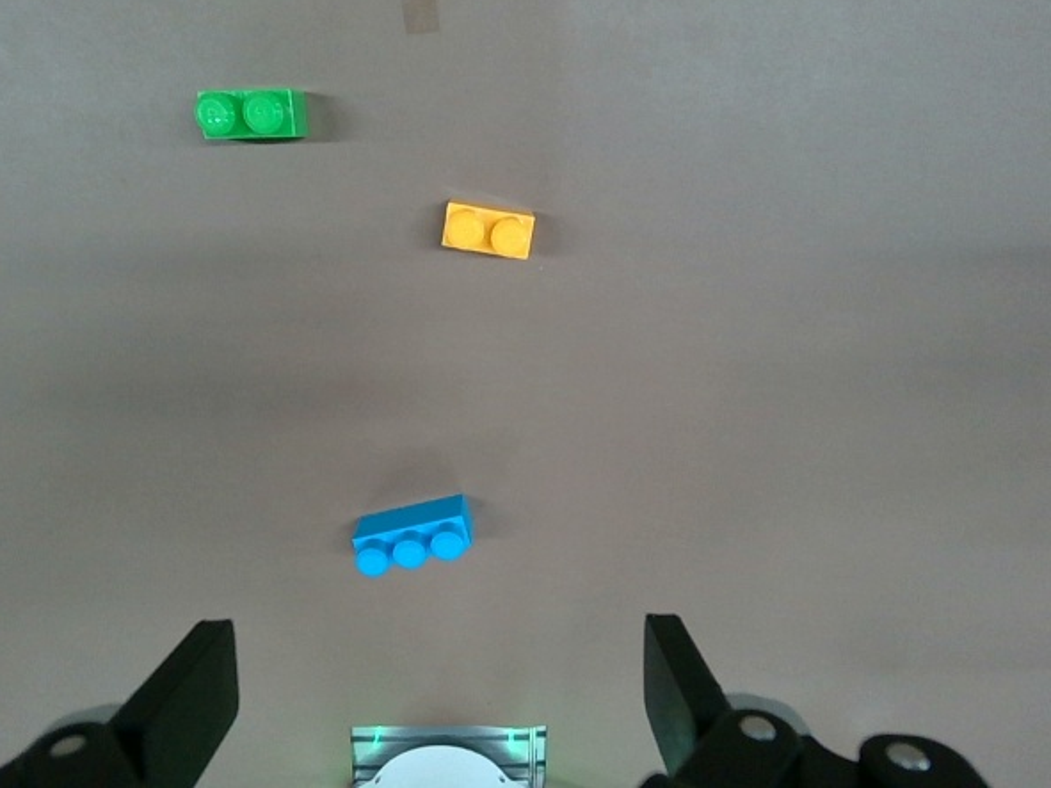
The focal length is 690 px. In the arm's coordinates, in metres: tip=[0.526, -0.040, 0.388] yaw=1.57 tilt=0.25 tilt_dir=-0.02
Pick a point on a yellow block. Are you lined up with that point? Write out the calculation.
Yellow block: pixel (500, 232)
Going straight down, the gripper lands at: (476, 278)
Offset right in the picture ≈ 0.019 m
Offset up in the picture ≈ 0.043 m
Picture right, in the arm's axes = (cos(yaw), sin(yaw)) = (cos(1.57), sin(1.57)) = (0.001, 1.000)
Picture up, in the arm's axes = (-sin(yaw), cos(yaw)) = (-1.000, 0.001)
Move = offset right * picture right + offset up * picture up = 0.019 * (0.001, 1.000) + 0.043 * (-1.000, 0.001) = (-0.043, 0.019) m
Goal = tip + move = (0.526, -0.040) + (-0.043, 0.019) = (0.483, -0.021) m
Distance to move = sqrt((-0.043)^2 + 0.019^2) = 0.047 m
Lined up (within 0.02 m)? 0.047 >= 0.02, so no
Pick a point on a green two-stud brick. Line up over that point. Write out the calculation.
Green two-stud brick: pixel (230, 112)
Going straight down, the gripper lands at: (476, 278)
Offset right in the picture ≈ -0.157 m
Offset up in the picture ≈ 0.125 m
Picture right, in the arm's axes = (cos(yaw), sin(yaw)) = (cos(1.57), sin(1.57)) = (0.001, 1.000)
Picture up, in the arm's axes = (-sin(yaw), cos(yaw)) = (-1.000, 0.001)
Move = offset right * picture right + offset up * picture up = -0.157 * (0.001, 1.000) + 0.125 * (-1.000, 0.001) = (-0.125, -0.157) m
Goal = tip + move = (0.526, -0.040) + (-0.125, -0.157) = (0.401, -0.197) m
Distance to move = sqrt((-0.125)^2 + (-0.157)^2) = 0.201 m
Lined up before the move (within 0.02 m)? 0.201 >= 0.02, so no
